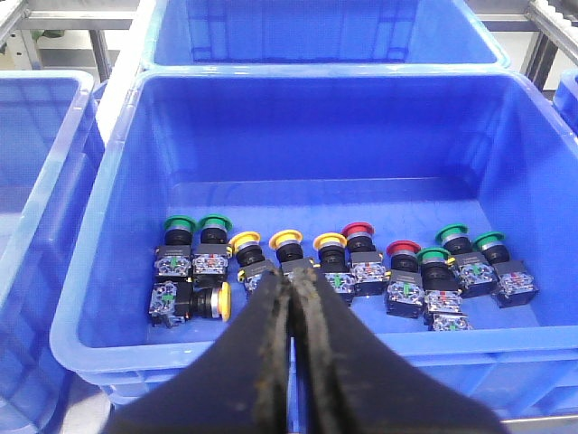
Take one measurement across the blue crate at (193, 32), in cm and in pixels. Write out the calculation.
Physical size ≈ 42.5 cm
Opposite edges: (148, 34), (488, 32)
Size in the image = √((488 − 148)² + (34 − 32)²) = 340 px
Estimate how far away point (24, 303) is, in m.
0.321
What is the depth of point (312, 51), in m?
0.802
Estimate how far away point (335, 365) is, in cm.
6.9
